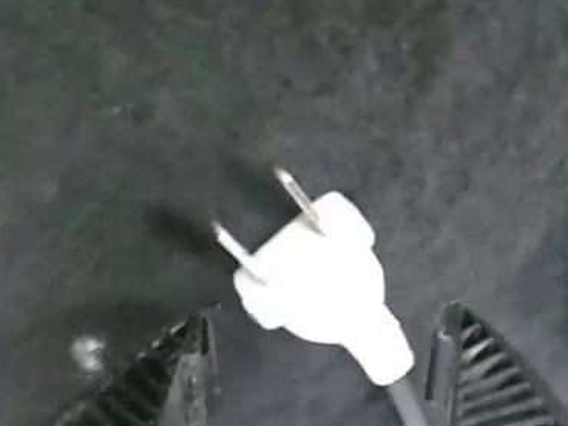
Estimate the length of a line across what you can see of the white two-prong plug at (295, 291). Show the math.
True size ≈ 2.5 cm
Endpoints: (245, 310), (377, 261)
Size in pixels = √((377 − 245)² + (310 − 261)²) = 141 px
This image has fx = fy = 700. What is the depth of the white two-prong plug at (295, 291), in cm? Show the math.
Depth = focal length × true size / size in pixels = 700 × 2.5 / 141 = 12.4 cm
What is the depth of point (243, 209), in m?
0.12
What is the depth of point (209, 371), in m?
0.12
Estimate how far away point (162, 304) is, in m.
0.12
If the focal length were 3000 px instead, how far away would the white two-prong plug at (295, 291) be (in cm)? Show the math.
Depth = focal length × true size / size in pixels = 3000 × 2.5 / 141 = 53.2 cm
